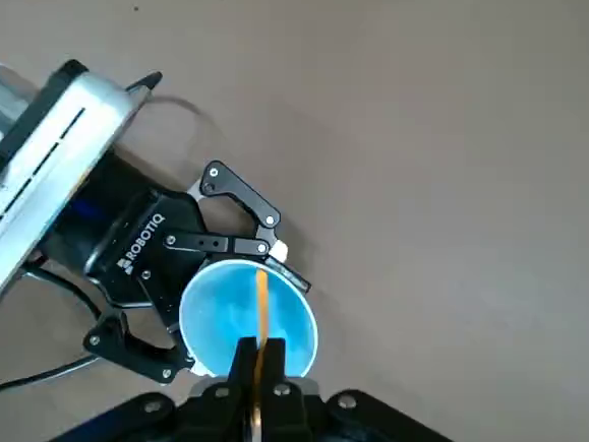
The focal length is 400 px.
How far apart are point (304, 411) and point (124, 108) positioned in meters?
0.132

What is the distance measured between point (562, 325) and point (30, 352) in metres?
0.417

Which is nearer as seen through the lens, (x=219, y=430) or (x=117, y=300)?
(x=219, y=430)

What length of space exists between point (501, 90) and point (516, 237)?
11.7 cm

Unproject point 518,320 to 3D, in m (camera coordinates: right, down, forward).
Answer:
(0.172, 0.077, 0.306)

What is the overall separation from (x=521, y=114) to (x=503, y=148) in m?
0.032

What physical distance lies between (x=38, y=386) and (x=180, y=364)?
151mm

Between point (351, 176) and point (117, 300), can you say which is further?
point (351, 176)

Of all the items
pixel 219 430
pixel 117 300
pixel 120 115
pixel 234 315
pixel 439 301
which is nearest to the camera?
pixel 219 430

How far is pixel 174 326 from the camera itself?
0.773ft

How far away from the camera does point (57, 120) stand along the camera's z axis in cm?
14.9

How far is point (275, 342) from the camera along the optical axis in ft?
0.468

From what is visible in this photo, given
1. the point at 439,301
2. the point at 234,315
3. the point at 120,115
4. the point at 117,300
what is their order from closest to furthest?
the point at 120,115 < the point at 117,300 < the point at 234,315 < the point at 439,301

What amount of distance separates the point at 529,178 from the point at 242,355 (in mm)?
281

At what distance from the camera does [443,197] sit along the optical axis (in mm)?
311

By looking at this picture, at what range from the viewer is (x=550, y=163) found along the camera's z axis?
12.27 inches

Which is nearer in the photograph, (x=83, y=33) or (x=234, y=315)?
(x=234, y=315)

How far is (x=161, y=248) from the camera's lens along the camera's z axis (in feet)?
0.768

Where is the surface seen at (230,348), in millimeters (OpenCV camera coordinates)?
(-41, 81, 251)

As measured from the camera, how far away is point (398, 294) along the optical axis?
308 mm

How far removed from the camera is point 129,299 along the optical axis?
235 millimetres

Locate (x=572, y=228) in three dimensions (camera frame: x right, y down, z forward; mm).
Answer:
(216, 6, 309)

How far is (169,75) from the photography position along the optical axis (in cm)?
31.9
